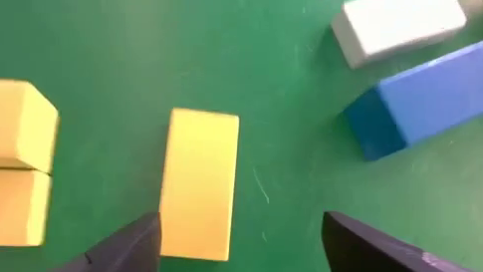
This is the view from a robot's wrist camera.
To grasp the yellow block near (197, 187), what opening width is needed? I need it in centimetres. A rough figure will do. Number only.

3

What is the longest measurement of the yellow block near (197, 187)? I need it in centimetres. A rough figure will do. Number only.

6

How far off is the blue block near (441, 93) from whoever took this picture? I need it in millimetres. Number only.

131

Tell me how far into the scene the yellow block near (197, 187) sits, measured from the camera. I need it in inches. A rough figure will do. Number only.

5

